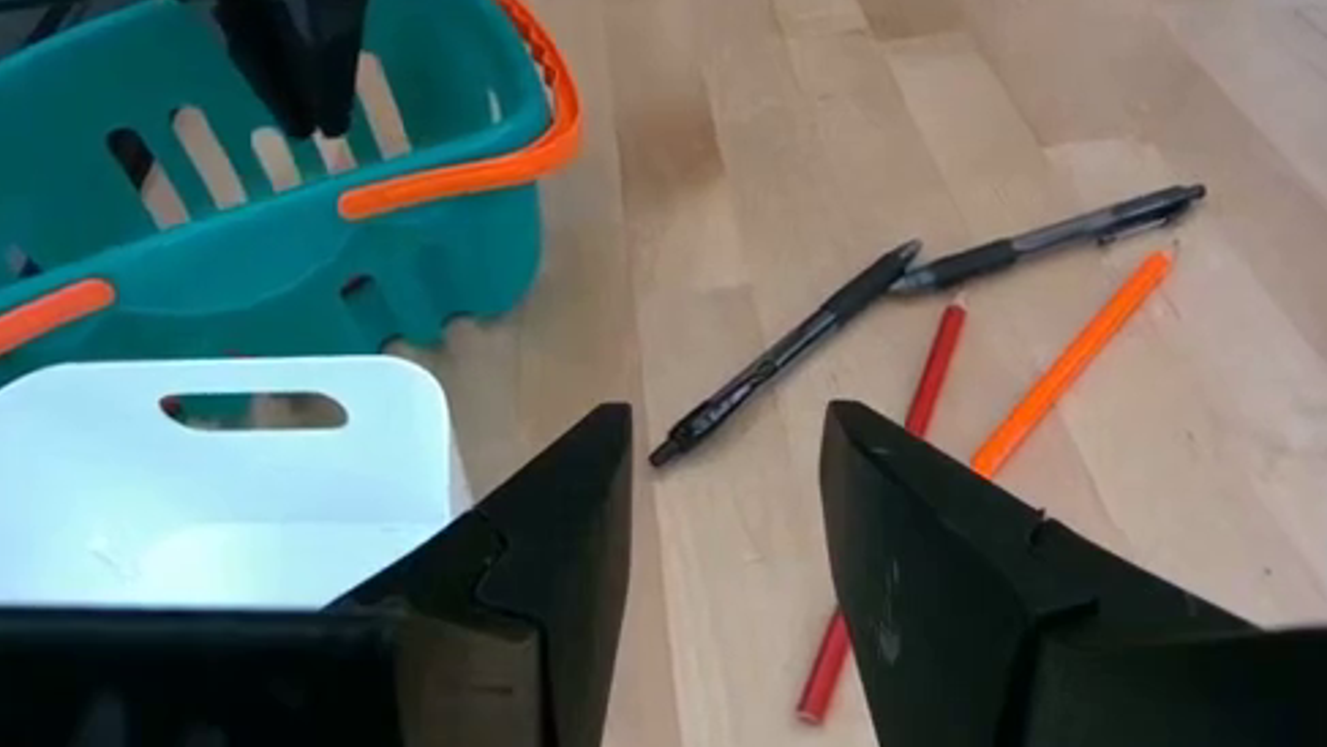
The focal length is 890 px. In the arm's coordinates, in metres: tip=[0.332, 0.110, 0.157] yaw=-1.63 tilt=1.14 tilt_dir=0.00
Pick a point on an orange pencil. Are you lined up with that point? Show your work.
Orange pencil: pixel (1129, 295)
Where the gripper would land if lowered straight down: below the image
Error right in the image ≈ 0.149 m
Error up in the image ≈ 0.167 m
Image right, in the arm's axes = (cos(yaw), sin(yaw)) = (cos(-1.63), sin(-1.63)) = (-0.059, -0.998)
Image up, in the arm's axes = (-sin(yaw), cos(yaw)) = (0.998, -0.059)
Move = error right * image right + error up * image up = 0.149 * (-0.059, -0.998) + 0.167 * (0.998, -0.059) = (0.158, -0.159) m
Target = tip + move = (0.332, 0.110) + (0.158, -0.159) = (0.490, -0.049) m
Length of the move = sqrt(0.158^2 + (-0.159)^2) = 0.224 m
Lined up (within 0.02 m)? 0.224 >= 0.02, so no
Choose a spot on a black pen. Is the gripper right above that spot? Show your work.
Black pen: pixel (870, 282)
Where the gripper would land if lowered straight down: below the image
Error right in the image ≈ 0.055 m
Error up in the image ≈ 0.179 m
Image right, in the arm's axes = (cos(yaw), sin(yaw)) = (cos(-1.63), sin(-1.63)) = (-0.059, -0.998)
Image up, in the arm's axes = (-sin(yaw), cos(yaw)) = (0.998, -0.059)
Move = error right * image right + error up * image up = 0.055 * (-0.059, -0.998) + 0.179 * (0.998, -0.059) = (0.175, -0.065) m
Target = tip + move = (0.332, 0.110) + (0.175, -0.065) = (0.507, 0.045) m
Length of the move = sqrt(0.175^2 + (-0.065)^2) = 0.187 m
Lined up (within 0.02 m)? 0.187 >= 0.02, so no
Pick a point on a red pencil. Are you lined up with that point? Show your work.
Red pencil: pixel (955, 328)
Where the gripper would land if lowered straight down: below the image
Error right in the image ≈ 0.082 m
Error up in the image ≈ 0.156 m
Image right, in the arm's axes = (cos(yaw), sin(yaw)) = (cos(-1.63), sin(-1.63)) = (-0.059, -0.998)
Image up, in the arm's axes = (-sin(yaw), cos(yaw)) = (0.998, -0.059)
Move = error right * image right + error up * image up = 0.082 * (-0.059, -0.998) + 0.156 * (0.998, -0.059) = (0.151, -0.091) m
Target = tip + move = (0.332, 0.110) + (0.151, -0.091) = (0.483, 0.019) m
Length of the move = sqrt(0.151^2 + (-0.091)^2) = 0.176 m
Lined up (within 0.02 m)? 0.176 >= 0.02, so no
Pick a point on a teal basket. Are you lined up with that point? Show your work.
Teal basket: pixel (295, 254)
Where the gripper would land if lowered straight down: below the image
Error right in the image ≈ -0.130 m
Error up in the image ≈ 0.135 m
Image right, in the arm's axes = (cos(yaw), sin(yaw)) = (cos(-1.63), sin(-1.63)) = (-0.059, -0.998)
Image up, in the arm's axes = (-sin(yaw), cos(yaw)) = (0.998, -0.059)
Move = error right * image right + error up * image up = -0.130 * (-0.059, -0.998) + 0.135 * (0.998, -0.059) = (0.142, 0.122) m
Target = tip + move = (0.332, 0.110) + (0.142, 0.122) = (0.474, 0.232) m
Length of the move = sqrt(0.142^2 + 0.122^2) = 0.187 m
Lined up (within 0.02 m)? 0.187 >= 0.02, so no
